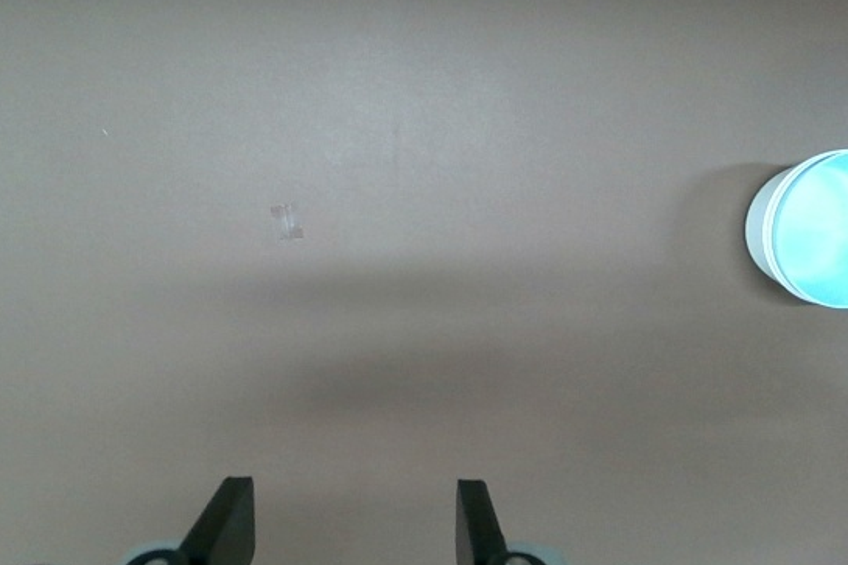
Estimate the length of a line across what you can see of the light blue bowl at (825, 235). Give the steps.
Actual size ≈ 11.7 cm
Edges: (825, 157), (825, 305)
Size in pixels = 305 − 157 = 148 px
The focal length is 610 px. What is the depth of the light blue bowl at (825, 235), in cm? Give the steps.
Distance = focal length × actual size / size in pixels = 610 × 11.7 / 148 = 48.2 cm
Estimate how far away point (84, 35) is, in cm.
47.2
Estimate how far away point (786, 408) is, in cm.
51.8
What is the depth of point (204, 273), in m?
0.498
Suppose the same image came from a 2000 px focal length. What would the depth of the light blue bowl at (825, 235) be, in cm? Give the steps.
Distance = focal length × actual size / size in pixels = 2000 × 11.7 / 148 = 158.1 cm
